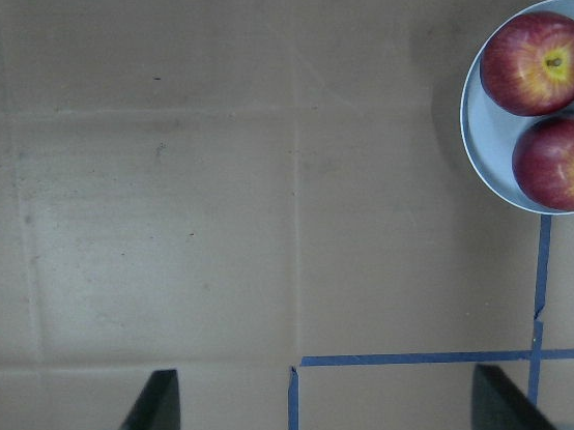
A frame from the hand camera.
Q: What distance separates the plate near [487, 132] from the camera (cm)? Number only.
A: 42.1
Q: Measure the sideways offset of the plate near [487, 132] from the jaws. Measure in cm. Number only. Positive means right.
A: 16.1
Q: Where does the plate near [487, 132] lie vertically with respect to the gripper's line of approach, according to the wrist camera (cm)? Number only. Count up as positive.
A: 9.5
